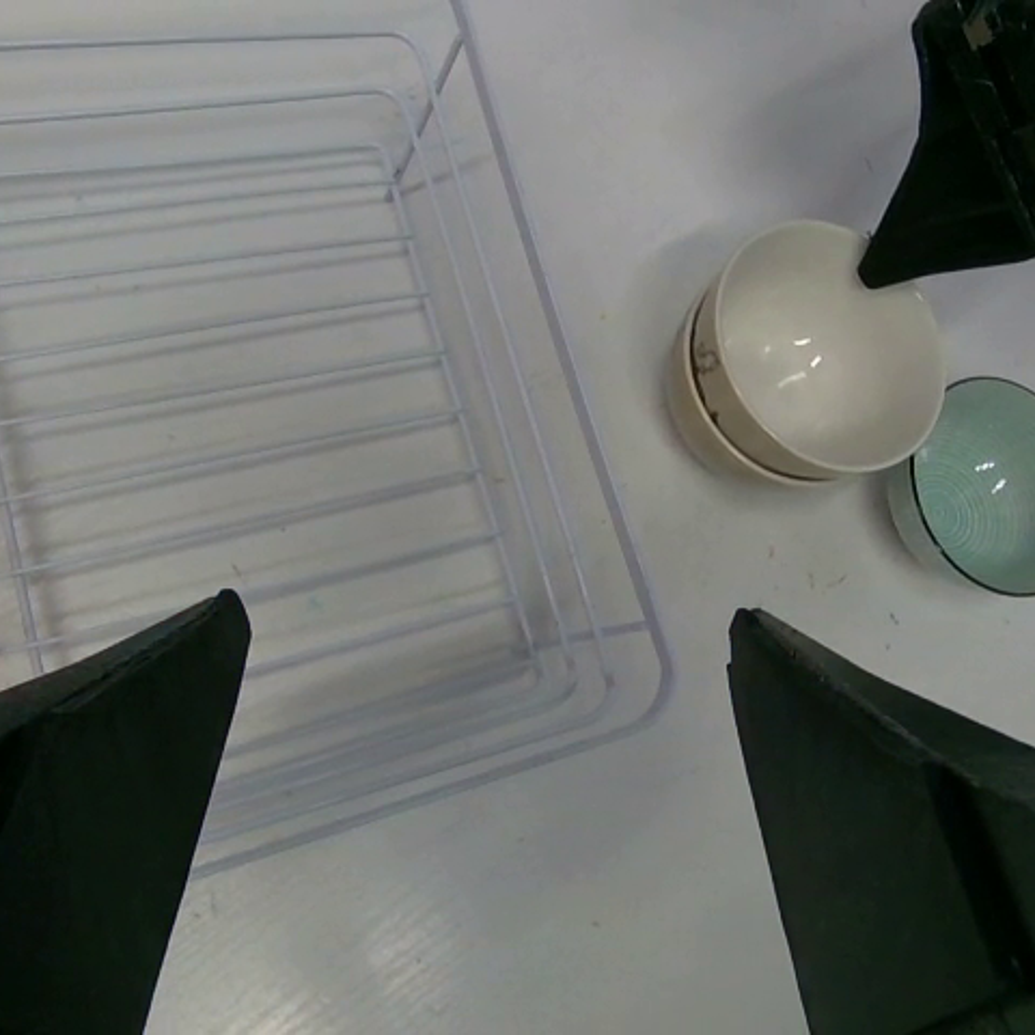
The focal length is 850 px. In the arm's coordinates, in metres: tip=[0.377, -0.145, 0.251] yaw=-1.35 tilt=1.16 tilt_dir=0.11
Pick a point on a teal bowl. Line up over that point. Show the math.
Teal bowl: at (992, 505)
Where the gripper would land: (371, 698)
Gap right in the picture ≈ 0.322 m
Gap up in the picture ≈ 0.108 m
Picture right, in the arm's axes = (cos(yaw), sin(yaw)) = (cos(-1.35), sin(-1.35)) = (0.219, -0.976)
Picture up, in the arm's axes = (-sin(yaw), cos(yaw)) = (0.976, 0.219)
Move = gap right * picture right + gap up * picture up = 0.322 * (0.219, -0.976) + 0.108 * (0.976, 0.219) = (0.176, -0.291) m
New position = tip + move = (0.377, -0.145) + (0.176, -0.291) = (0.553, -0.436) m
Length of the move = sqrt(0.176^2 + (-0.291)^2) = 0.340 m
Lined up before moving (within 0.02 m)? 0.340 >= 0.02, so no
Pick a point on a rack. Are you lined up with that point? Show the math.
Rack: at (192, 311)
Where the gripper would land: (371, 698)
Gap right in the picture ≈ -0.093 m
Gap up in the picture ≈ 0.171 m
Picture right, in the arm's axes = (cos(yaw), sin(yaw)) = (cos(-1.35), sin(-1.35)) = (0.219, -0.976)
Picture up, in the arm's axes = (-sin(yaw), cos(yaw)) = (0.976, 0.219)
Move = gap right * picture right + gap up * picture up = -0.093 * (0.219, -0.976) + 0.171 * (0.976, 0.219) = (0.147, 0.128) m
New position = tip + move = (0.377, -0.145) + (0.147, 0.128) = (0.524, -0.017) m
Length of the move = sqrt(0.147^2 + 0.128^2) = 0.195 m
Lined up (within 0.02 m)? 0.195 >= 0.02, so no
